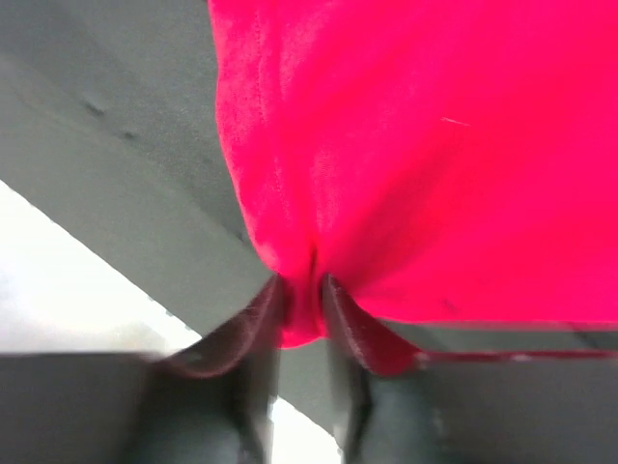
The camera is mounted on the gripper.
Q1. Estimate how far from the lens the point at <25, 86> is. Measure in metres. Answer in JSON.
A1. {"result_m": 0.142}

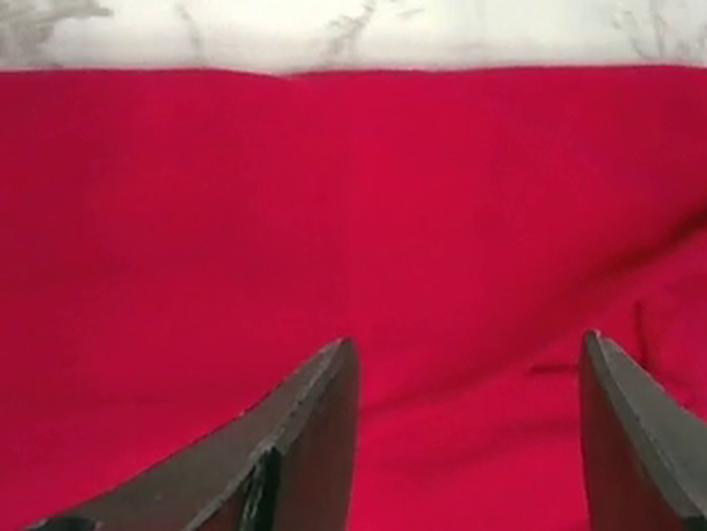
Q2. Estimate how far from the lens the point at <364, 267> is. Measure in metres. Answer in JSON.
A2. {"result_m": 0.269}

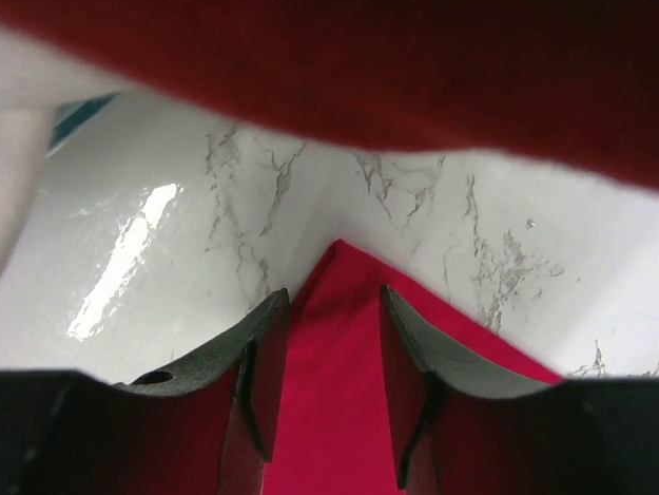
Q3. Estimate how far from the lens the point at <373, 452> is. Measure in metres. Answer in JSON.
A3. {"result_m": 0.177}

